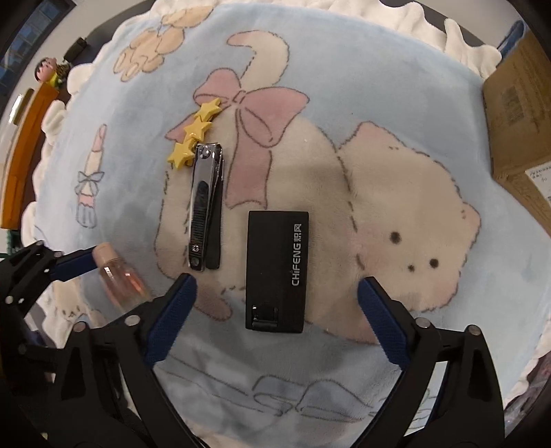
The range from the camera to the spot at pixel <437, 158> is 9.9 cm.
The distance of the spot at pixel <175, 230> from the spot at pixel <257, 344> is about 8.0 cm.
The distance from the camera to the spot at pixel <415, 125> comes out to 10.2 cm.
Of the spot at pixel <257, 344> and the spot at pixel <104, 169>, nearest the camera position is the spot at pixel <257, 344>.
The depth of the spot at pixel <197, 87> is 12.2 cm.
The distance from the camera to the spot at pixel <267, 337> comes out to 10.3 cm.
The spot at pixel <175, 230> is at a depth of 11.4 cm.
